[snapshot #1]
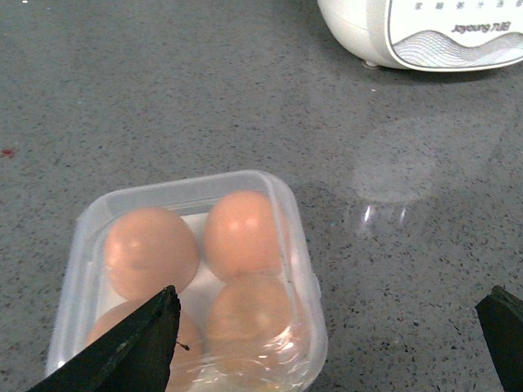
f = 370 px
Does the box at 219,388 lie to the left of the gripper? yes
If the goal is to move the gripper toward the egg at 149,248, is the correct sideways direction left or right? left
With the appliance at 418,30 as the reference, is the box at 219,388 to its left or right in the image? left
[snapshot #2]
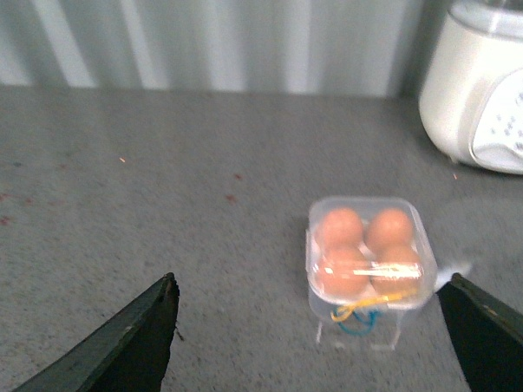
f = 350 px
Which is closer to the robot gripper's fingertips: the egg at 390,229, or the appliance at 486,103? the egg
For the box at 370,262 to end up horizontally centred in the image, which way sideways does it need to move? left
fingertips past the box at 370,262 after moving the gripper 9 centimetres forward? no
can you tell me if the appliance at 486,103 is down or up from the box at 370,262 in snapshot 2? up
